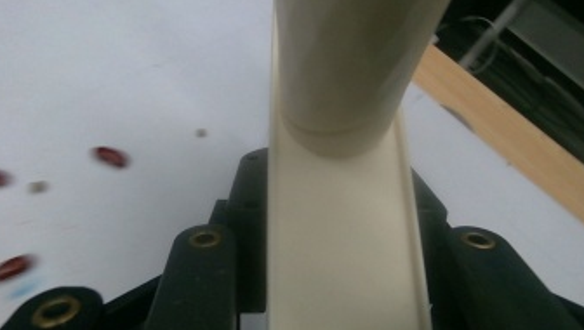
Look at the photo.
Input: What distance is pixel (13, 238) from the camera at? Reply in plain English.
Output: 6.2 inches.
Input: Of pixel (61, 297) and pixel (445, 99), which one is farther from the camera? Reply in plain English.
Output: That's pixel (445, 99).
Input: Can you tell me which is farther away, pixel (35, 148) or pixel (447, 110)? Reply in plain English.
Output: Pixel (447, 110), by depth.
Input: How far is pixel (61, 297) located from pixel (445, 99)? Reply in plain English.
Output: Roughly 12.1 inches.
